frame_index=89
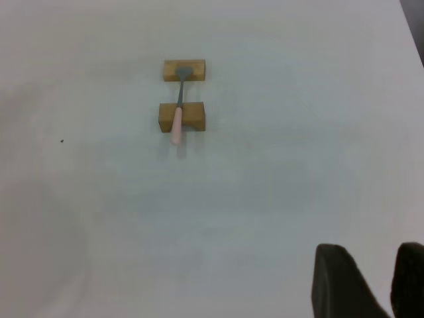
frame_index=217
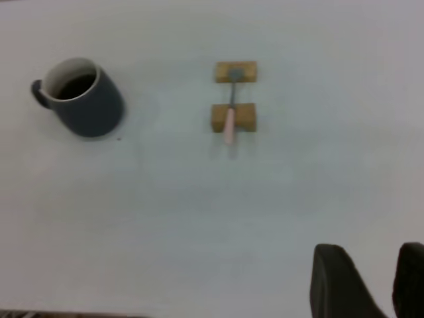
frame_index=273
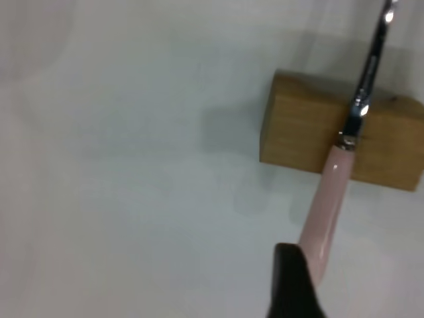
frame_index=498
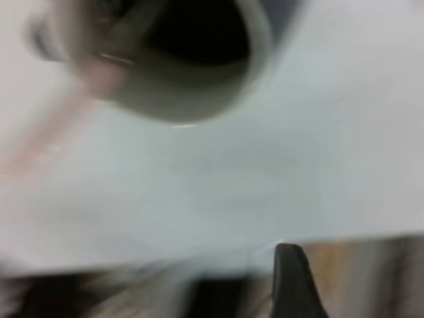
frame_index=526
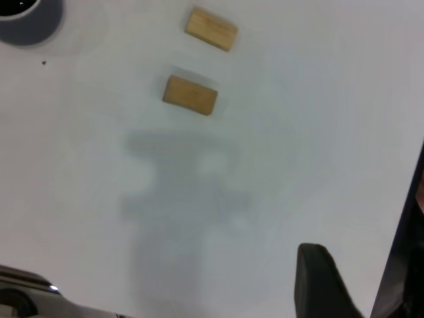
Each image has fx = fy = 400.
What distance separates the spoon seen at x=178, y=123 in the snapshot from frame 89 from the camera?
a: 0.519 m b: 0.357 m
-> a
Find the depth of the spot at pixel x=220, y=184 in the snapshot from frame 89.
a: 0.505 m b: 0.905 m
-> a
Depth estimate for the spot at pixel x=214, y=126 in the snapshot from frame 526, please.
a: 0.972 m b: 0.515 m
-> b
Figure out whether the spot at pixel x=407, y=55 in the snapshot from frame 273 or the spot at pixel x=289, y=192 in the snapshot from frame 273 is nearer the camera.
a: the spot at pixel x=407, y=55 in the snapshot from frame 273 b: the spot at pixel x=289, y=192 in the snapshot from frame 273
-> a
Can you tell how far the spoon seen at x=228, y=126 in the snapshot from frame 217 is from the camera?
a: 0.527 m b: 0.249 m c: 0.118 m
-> a
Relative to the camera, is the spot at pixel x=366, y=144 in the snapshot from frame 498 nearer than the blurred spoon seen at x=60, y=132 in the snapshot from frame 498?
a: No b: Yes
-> b
